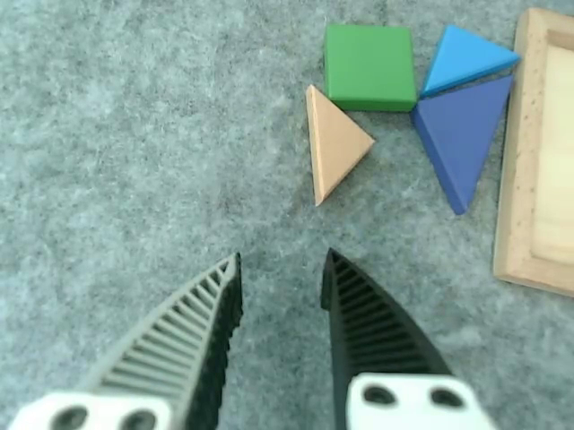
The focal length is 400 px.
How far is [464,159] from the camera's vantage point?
0.16 m

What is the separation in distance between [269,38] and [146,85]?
55mm

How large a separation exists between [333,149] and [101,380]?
0.11m

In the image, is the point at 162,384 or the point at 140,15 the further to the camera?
the point at 140,15

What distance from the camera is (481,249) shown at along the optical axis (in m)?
0.16

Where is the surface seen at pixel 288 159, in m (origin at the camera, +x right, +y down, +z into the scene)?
(0.001, -0.022, 0.159)

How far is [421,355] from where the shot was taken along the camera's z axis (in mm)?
87

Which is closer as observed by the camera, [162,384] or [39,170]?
[162,384]

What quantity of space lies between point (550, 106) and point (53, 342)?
21.5cm

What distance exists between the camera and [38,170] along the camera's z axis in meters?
0.15

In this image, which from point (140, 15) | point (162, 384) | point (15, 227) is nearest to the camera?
point (162, 384)

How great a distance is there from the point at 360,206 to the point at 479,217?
0.161ft

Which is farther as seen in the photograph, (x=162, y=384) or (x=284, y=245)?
(x=284, y=245)

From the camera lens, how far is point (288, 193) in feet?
0.51

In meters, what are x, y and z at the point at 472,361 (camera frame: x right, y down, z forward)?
(0.069, 0.053, 0.150)

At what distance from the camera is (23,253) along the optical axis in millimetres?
141

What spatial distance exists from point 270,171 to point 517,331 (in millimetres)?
112

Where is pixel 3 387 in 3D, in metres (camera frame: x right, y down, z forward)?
(-0.092, 0.056, 0.131)

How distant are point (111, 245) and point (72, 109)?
2.19 inches

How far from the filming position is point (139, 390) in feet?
0.26

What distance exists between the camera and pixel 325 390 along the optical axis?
142 mm

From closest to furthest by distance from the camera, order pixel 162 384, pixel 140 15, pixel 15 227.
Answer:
1. pixel 162 384
2. pixel 15 227
3. pixel 140 15

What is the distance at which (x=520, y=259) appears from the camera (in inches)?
5.95
